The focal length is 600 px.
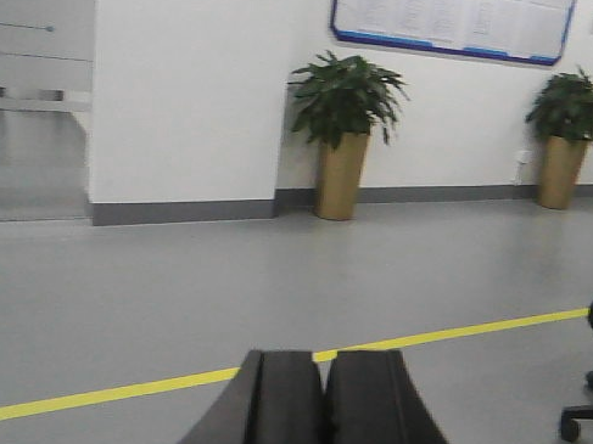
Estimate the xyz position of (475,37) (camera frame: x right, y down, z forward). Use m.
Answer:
(1.068, -1.102, 3.529)

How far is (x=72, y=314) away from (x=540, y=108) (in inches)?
129.72

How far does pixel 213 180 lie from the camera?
3.01 m

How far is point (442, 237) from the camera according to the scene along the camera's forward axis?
10.689ft

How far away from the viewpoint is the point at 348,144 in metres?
3.25

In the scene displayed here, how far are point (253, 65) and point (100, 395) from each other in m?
1.76

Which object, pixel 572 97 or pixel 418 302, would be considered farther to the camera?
pixel 572 97

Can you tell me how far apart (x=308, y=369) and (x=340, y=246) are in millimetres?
2871

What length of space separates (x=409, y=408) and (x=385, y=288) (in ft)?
8.20

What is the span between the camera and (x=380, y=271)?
272.2 cm

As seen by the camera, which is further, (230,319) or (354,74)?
(354,74)

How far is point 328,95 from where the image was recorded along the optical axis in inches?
125.88

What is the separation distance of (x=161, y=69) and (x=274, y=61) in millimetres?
558

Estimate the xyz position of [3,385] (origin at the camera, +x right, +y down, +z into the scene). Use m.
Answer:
(-0.808, 0.451, 1.685)

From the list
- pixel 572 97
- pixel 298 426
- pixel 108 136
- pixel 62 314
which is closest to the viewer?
pixel 298 426

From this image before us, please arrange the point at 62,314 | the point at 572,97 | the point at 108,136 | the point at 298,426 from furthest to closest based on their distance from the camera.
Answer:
the point at 572,97, the point at 108,136, the point at 62,314, the point at 298,426

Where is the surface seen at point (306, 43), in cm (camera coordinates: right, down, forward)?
(5.7, -98.1, 327.1)

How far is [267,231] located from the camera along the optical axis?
3070mm

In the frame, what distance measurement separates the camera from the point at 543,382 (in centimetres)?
194.2

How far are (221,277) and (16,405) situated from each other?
99.7cm

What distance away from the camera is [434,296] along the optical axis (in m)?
2.51

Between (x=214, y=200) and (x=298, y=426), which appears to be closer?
(x=298, y=426)

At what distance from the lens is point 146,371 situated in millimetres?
1803
